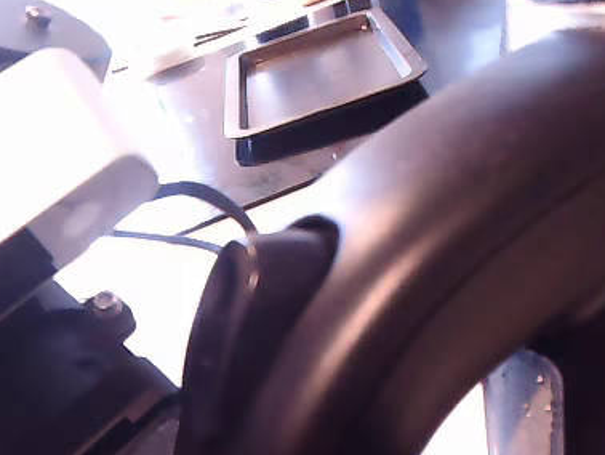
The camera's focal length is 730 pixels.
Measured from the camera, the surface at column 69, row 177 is 0.113 metres away.
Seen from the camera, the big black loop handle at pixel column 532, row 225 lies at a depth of 0.082 metres.
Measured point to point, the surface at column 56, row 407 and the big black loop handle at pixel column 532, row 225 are 0.108 metres apart.
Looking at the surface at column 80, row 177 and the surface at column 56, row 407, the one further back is the surface at column 56, row 407.
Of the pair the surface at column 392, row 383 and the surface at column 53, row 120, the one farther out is the surface at column 53, row 120.
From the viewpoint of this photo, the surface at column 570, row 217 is 0.083 metres away.
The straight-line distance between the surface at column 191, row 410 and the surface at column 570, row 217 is 0.050 metres.
